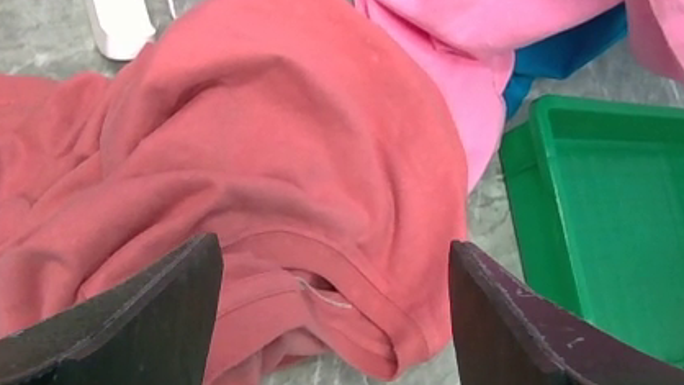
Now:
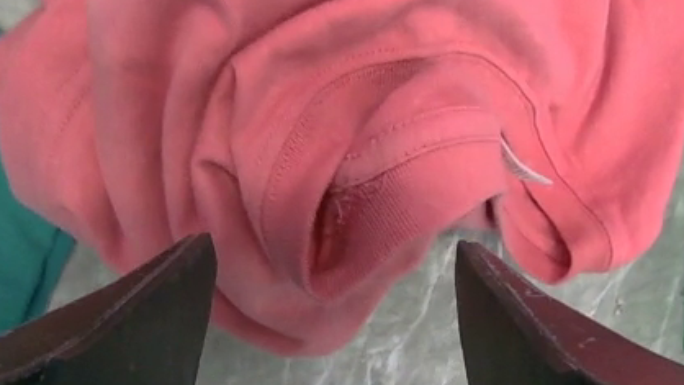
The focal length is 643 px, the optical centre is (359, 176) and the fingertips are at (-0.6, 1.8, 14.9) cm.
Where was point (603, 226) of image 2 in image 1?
[416, 325]
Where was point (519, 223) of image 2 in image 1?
[356, 339]
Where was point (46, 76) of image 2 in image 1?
out of view
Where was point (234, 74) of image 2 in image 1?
[84, 295]
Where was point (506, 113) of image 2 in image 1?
[315, 263]
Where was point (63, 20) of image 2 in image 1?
out of view
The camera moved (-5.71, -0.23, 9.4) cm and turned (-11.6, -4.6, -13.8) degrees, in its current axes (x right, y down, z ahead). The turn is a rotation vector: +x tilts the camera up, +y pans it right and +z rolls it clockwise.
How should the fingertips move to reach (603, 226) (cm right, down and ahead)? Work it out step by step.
Match in image 1: (416, 325)
Lens distortion: small
Corrected for the turn = (416, 325) rotated by (11.6, 4.6, 13.8) degrees = (445, 209)
Disparity in x = 445 - 603 = -158 px
Pixels from centre = 445 - 359 = 86 px
Depth = (focal length * move right - pixels from centre * move ahead) / disparity = (643 * (-5.71) - 86 * 9.4) / (-158) = (-3671.53 - 808.4) / (-158) = -4479.93 / (-158) = 28.4 cm
Right of the camera = (x - centre x) * depth / focal length = (603 - 359) * 28.4 / 643 = 10.8 cm
Down from the camera = (y - centre y) * depth / focal length = (226 - 176) * 28.4 / 643 = 2.2 cm
From the fingertips = (right, down, depth) - fingertips = (10.8, 2.2, 28.4) - (-0.6, 1.8, 14.9) = (11.4, 0.4, 13.5) cm
Between the fingers? no
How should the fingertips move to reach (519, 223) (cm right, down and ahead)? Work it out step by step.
Match in image 1: (356, 339)
Lens distortion: small
Corrected for the turn = (356, 339) rotated by (11.6, 4.6, 13.8) degrees = (384, 208)
Disparity in x = 384 - 519 = -135 px
Pixels from centre = 384 - 359 = 25 px
Depth = (focal length * move right - pixels from centre * move ahead) / disparity = (643 * (-5.71) - 25 * 9.4) / (-135) = (-3671.53 - 235) / (-135) = -3906.53 / (-135) = 28.9 cm
Right of the camera = (x - centre x) * depth / focal length = (519 - 359) * 28.9 / 643 = 7.2 cm
Down from the camera = (y - centre y) * depth / focal length = (223 - 176) * 28.9 / 643 = 2.1 cm
From the fingertips = (right, down, depth) - fingertips = (7.2, 2.1, 28.9) - (-0.6, 1.8, 14.9) = (7.8, 0.3, 14.0) cm
Between the fingers? no
